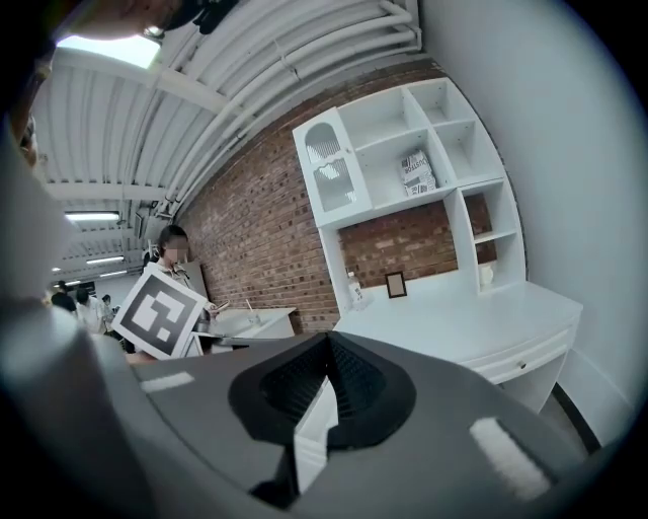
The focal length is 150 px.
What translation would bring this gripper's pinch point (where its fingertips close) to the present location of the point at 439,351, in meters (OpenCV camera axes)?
(0.334, 0.218, 0.238)

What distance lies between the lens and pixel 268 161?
1.216 meters

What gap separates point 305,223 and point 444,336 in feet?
3.502

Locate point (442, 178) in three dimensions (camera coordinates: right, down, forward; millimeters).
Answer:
(556, -379, 586)

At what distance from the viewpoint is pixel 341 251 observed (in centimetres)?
106.0

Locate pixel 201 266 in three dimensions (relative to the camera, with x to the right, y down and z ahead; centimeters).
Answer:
(-186.2, 12.5, 191.4)

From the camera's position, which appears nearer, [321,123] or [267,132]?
[321,123]

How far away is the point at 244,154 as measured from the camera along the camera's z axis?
133.4 centimetres

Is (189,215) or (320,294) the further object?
(189,215)

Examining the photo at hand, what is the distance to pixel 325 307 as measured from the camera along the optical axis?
1.172 m

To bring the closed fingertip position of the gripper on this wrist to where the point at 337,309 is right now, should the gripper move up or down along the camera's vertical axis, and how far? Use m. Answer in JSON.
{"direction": "down", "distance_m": 0.344}

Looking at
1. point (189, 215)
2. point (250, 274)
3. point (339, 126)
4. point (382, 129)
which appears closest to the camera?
point (339, 126)

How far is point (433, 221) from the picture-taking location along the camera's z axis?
0.806 meters

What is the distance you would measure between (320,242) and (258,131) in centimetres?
134.9

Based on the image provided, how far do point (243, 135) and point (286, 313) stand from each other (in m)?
1.721

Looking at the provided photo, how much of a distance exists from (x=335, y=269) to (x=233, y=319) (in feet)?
3.606

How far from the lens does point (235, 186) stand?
1.423m

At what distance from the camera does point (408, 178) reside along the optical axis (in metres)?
0.736

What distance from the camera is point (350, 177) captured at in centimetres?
67.3

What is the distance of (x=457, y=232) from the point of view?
0.643 meters

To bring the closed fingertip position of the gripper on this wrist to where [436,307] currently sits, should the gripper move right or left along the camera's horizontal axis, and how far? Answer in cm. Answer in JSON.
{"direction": "right", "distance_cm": 49.9}

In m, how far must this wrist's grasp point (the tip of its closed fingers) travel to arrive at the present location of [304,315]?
1.249

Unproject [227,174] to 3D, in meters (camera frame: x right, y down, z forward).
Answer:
(-1.155, -0.960, 1.467)

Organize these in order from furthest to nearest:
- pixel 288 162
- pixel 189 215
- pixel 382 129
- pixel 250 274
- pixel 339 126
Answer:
1. pixel 189 215
2. pixel 250 274
3. pixel 288 162
4. pixel 382 129
5. pixel 339 126

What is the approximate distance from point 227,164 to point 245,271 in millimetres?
1281

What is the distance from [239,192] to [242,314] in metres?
1.248

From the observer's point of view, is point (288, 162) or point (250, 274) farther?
point (250, 274)
